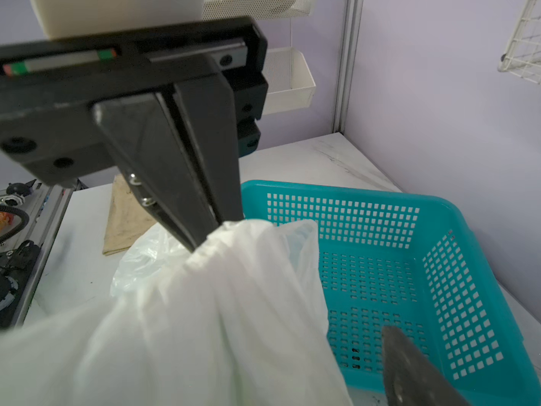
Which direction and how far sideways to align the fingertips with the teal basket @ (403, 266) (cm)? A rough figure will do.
My estimate is 20 cm to the right.
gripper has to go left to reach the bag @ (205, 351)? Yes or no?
yes
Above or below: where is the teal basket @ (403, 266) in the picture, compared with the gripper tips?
In the picture, the teal basket @ (403, 266) is above the gripper tips.
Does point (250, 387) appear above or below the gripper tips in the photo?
In the photo, point (250, 387) is below the gripper tips.
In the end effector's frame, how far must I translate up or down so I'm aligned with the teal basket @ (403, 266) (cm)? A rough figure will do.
It's 21 cm down in the gripper's frame.
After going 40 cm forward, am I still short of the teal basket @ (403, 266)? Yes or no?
no
